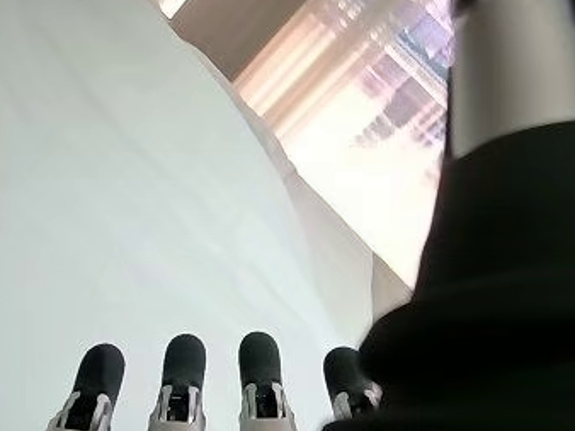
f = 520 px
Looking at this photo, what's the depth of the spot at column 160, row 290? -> 47.7 centimeters.
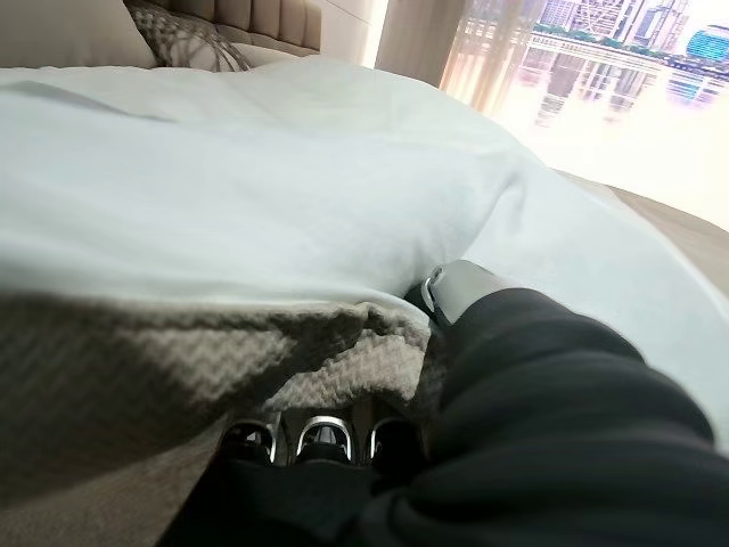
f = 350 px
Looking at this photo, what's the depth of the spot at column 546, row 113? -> 239.8 centimeters.
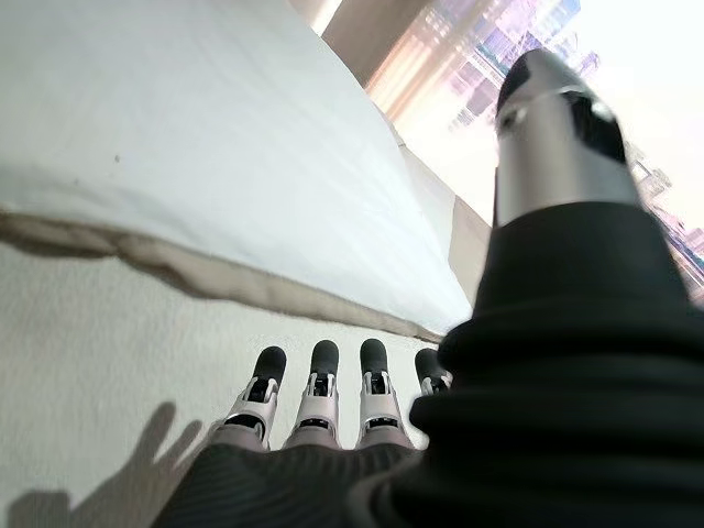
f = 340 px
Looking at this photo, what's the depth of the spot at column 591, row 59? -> 222.5 centimeters.
